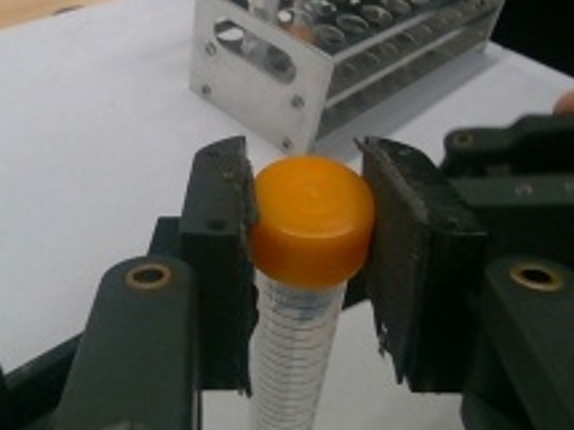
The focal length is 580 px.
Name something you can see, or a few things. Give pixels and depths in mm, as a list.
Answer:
- held tube (295, 351): 105 mm

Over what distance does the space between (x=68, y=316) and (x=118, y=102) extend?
16.2 cm

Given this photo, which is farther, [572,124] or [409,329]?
[572,124]

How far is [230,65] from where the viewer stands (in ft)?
1.134

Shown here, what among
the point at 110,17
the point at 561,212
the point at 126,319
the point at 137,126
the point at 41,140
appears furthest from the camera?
the point at 110,17

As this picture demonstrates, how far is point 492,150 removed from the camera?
0.149 m

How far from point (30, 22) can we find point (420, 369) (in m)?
0.420

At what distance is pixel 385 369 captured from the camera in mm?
255

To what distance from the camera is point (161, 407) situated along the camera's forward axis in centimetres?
5.2

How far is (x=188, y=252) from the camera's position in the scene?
74 millimetres

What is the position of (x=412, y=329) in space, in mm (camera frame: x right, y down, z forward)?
(17, 16, 83)

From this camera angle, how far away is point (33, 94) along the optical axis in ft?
1.147

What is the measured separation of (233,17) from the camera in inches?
12.87

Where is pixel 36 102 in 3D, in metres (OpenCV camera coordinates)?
(-0.155, -0.069, 0.345)

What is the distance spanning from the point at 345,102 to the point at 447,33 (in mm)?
115

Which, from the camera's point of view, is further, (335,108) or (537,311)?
(335,108)

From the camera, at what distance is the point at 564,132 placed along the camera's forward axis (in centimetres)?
14.3

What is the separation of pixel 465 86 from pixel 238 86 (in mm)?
190
